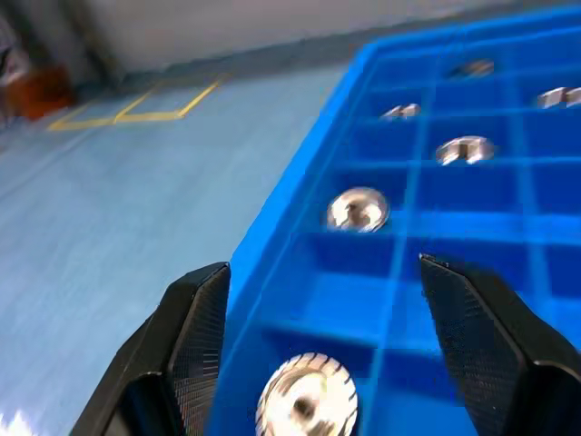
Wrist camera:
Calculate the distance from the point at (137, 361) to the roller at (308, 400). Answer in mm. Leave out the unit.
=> 92
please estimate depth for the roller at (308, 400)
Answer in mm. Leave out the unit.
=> 136
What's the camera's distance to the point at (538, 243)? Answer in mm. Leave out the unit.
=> 146
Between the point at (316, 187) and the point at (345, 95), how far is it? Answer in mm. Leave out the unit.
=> 80
